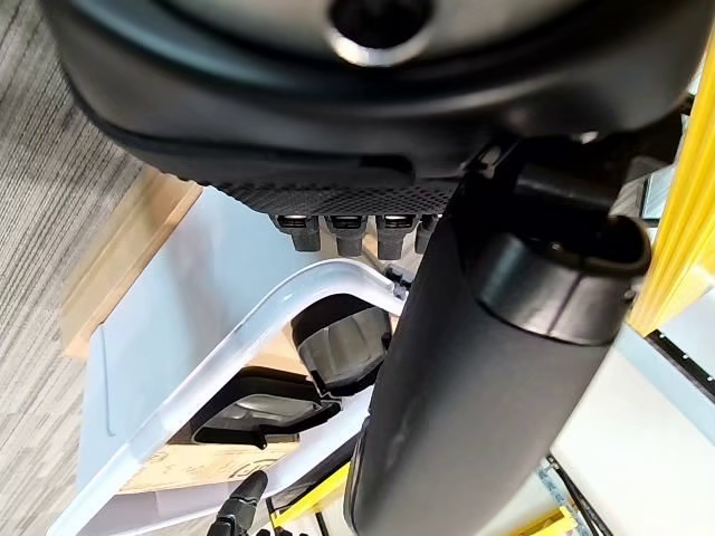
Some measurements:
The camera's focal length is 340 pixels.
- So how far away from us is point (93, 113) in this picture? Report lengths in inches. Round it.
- Roughly 2 in from the viewpoint.
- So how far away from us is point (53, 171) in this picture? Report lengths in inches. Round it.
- Roughly 21 in from the viewpoint.
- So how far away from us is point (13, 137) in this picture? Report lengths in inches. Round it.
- Roughly 19 in from the viewpoint.
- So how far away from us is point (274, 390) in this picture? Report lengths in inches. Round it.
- Roughly 20 in from the viewpoint.
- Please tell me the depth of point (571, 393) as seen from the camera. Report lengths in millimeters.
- Maybe 65 mm.
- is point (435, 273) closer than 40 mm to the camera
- Nope.
